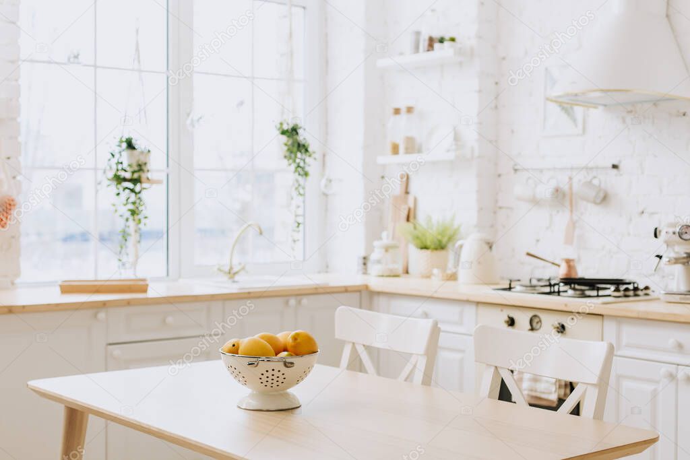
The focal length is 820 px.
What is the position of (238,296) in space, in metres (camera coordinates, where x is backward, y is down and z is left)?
(-3.49, 0.28, 0.45)

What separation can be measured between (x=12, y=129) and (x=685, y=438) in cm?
293

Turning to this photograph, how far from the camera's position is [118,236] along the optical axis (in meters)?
3.93

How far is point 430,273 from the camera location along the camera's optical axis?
4.18m

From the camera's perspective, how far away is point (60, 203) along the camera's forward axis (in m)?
3.79

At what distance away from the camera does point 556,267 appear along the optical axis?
389 cm

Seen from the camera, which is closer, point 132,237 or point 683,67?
point 683,67

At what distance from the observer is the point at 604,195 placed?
3.67m

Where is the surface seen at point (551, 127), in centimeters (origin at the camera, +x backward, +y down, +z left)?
(-390, -49, -98)

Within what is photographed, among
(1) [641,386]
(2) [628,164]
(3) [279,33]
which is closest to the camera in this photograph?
(1) [641,386]

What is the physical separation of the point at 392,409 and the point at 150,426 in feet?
1.81

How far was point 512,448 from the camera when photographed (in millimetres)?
1576

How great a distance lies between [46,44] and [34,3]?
188mm

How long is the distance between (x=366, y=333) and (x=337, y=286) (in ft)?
3.90

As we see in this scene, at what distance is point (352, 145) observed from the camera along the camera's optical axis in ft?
15.0

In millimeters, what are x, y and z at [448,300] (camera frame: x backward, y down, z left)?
(-3553, 307, -448)

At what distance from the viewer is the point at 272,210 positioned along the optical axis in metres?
4.52

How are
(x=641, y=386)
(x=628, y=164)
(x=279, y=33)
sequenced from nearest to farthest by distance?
1. (x=641, y=386)
2. (x=628, y=164)
3. (x=279, y=33)

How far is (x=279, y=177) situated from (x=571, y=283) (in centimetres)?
185

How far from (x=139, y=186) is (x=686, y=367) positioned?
2472mm

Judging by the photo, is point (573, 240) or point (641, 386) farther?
point (573, 240)

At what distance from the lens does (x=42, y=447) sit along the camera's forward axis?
117 inches

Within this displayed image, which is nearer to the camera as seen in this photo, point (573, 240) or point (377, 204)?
point (573, 240)
